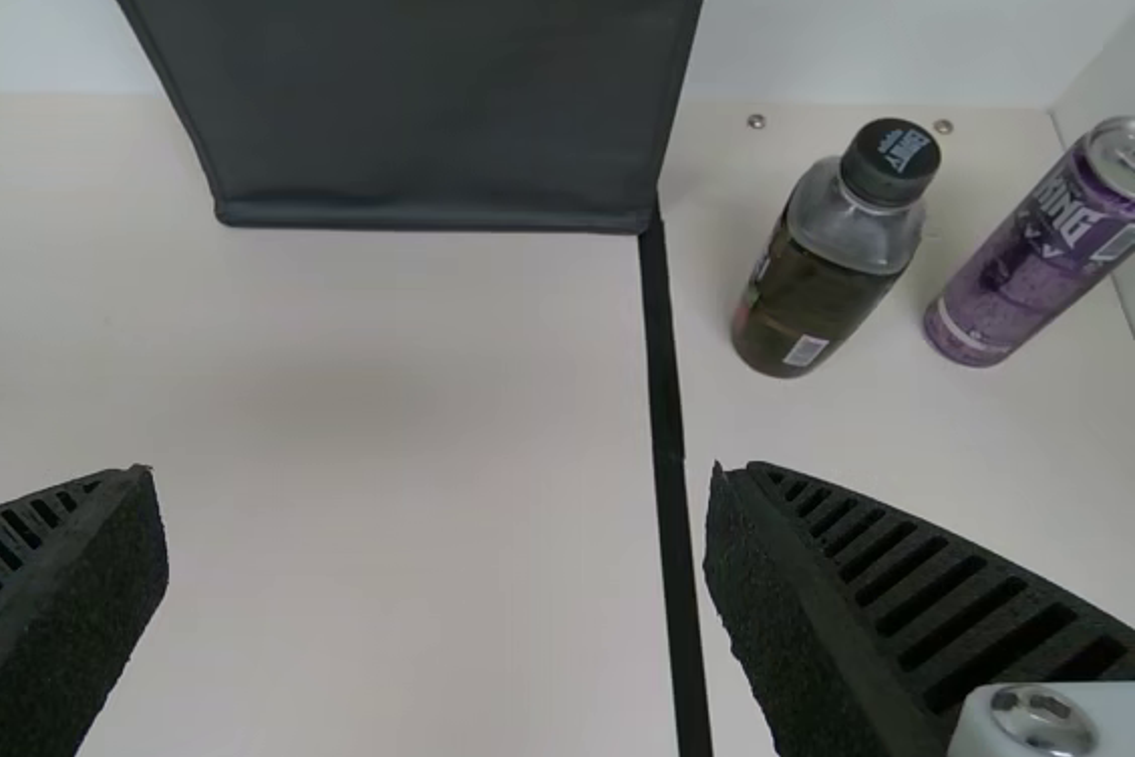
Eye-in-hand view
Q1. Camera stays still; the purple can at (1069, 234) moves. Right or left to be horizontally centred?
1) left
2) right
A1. 1) left

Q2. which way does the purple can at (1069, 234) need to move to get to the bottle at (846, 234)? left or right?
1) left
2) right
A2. 1) left

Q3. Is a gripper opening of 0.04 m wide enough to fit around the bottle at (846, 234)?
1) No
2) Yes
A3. 1) No

